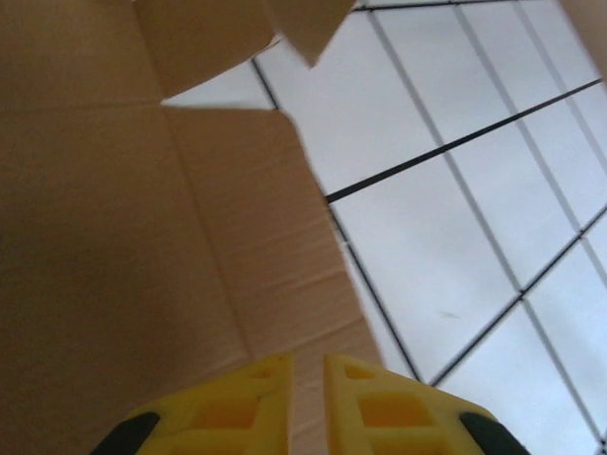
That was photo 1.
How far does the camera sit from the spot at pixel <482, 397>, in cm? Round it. 19
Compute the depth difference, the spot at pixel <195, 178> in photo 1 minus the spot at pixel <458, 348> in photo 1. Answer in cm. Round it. -4
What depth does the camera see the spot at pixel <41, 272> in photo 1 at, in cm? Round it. 12
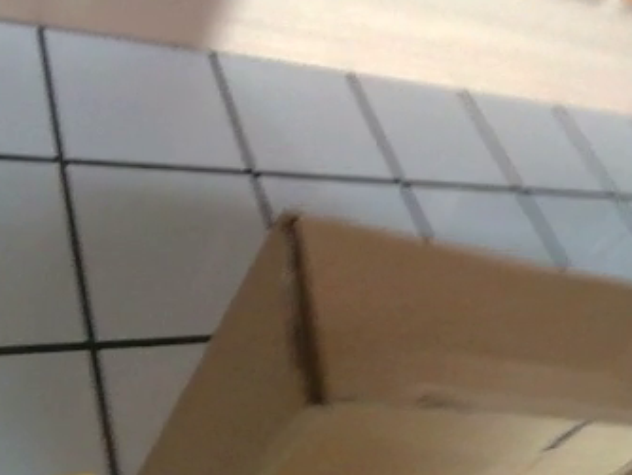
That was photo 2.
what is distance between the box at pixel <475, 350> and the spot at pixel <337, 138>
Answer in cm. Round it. 30
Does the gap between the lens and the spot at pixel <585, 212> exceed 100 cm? no
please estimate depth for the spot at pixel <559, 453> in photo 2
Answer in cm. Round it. 29
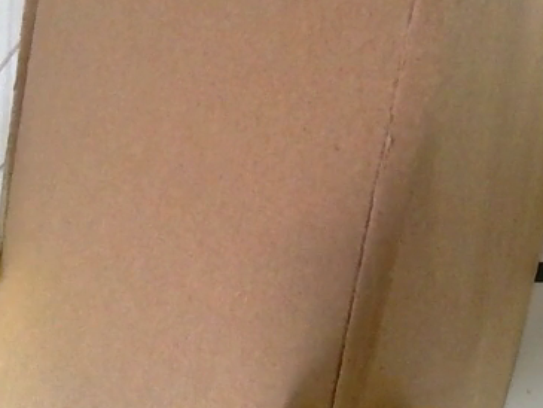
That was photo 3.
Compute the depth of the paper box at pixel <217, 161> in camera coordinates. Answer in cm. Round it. 11
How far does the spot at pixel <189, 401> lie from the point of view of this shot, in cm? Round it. 11
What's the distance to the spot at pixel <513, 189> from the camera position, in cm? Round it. 10
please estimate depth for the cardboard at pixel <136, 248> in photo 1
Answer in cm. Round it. 14
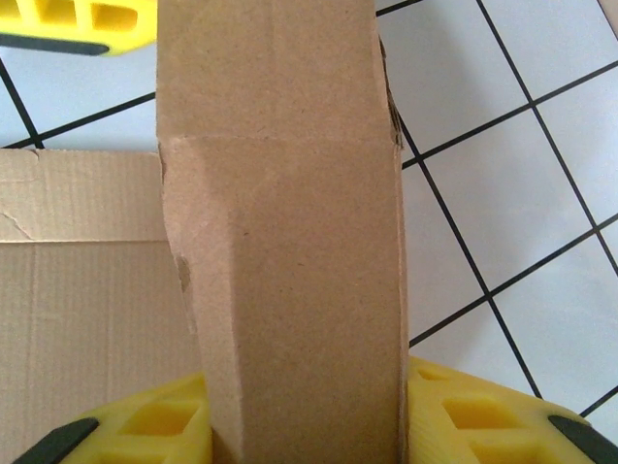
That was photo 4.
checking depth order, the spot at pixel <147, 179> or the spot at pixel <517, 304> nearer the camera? spot at pixel <147, 179>
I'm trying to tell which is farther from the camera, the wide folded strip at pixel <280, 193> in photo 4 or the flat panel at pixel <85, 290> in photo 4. flat panel
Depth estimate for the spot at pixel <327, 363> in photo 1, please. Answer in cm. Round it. 8
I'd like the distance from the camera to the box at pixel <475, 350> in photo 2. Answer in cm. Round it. 16
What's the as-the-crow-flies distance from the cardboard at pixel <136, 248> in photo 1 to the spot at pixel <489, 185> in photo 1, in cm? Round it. 21
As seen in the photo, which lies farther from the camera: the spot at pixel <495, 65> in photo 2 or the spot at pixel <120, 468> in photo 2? spot at pixel <495, 65> in photo 2
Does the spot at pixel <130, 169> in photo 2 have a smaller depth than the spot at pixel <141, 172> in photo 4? no
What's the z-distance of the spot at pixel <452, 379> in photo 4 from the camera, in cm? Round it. 8
